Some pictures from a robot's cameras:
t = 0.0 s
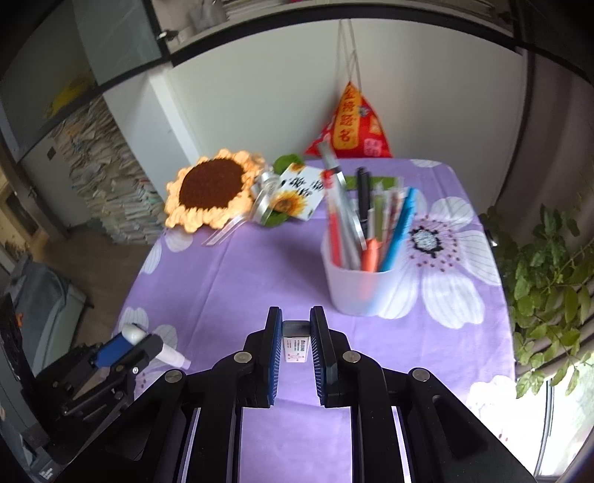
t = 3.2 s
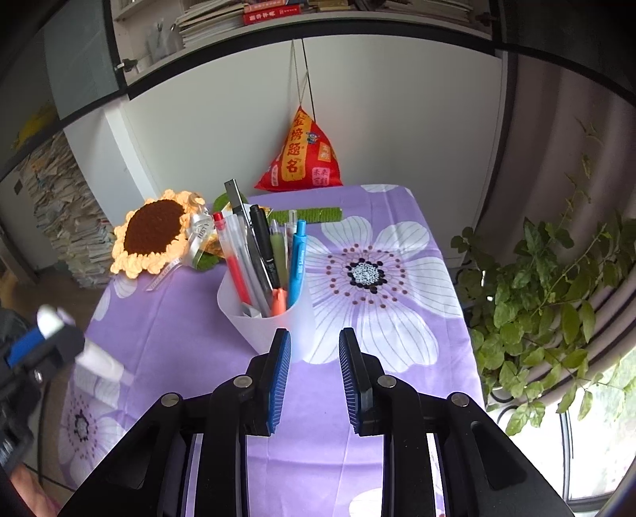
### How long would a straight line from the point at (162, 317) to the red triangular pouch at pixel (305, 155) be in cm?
39 cm

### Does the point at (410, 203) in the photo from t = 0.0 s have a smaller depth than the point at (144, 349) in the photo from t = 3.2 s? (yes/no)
yes

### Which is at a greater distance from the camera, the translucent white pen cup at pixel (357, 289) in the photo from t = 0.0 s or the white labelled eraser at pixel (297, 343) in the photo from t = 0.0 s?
the translucent white pen cup

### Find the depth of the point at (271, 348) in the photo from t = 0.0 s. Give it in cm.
9 cm

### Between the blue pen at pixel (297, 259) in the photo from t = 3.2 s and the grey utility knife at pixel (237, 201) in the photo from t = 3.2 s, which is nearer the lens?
the blue pen

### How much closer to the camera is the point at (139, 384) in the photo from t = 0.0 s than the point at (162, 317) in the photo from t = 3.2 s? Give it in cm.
6 cm

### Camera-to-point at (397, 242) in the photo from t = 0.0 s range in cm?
18 cm

